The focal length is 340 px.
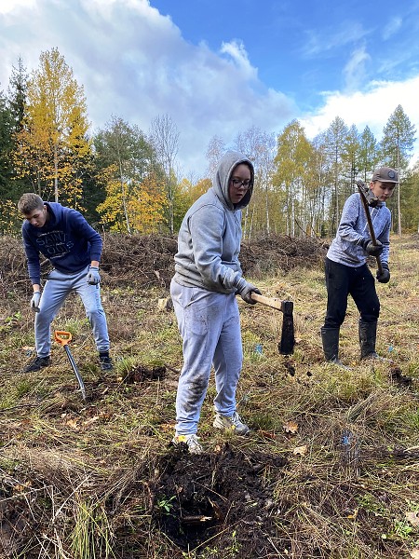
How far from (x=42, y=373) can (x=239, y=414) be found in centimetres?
210

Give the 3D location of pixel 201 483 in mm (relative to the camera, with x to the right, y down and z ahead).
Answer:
(-40, 1029, 1719)

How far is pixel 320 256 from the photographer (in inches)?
439

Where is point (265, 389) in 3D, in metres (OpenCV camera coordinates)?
(0.49, 0.97, 2.98)

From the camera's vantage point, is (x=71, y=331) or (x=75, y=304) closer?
(x=71, y=331)

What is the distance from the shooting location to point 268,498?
1.69m

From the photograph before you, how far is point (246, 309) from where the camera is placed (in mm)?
5809

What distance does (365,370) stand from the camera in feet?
10.1

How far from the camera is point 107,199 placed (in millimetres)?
21781

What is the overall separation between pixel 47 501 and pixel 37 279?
254 centimetres

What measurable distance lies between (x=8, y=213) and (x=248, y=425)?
19587mm

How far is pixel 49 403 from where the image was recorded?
113 inches

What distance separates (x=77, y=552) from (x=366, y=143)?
109 feet

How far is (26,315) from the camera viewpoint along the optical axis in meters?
5.26

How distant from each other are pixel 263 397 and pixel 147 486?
4.58ft

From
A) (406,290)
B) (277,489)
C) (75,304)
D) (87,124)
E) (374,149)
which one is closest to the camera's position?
(277,489)

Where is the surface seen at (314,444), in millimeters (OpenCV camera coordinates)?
(667, 1052, 2162)

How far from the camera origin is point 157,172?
24.8m

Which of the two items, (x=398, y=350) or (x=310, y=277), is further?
(x=310, y=277)

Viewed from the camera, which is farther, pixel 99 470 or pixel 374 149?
pixel 374 149

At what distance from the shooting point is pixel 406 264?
35.2 feet

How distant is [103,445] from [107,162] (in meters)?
24.1

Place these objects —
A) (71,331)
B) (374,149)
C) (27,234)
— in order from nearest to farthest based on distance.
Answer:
(27,234), (71,331), (374,149)
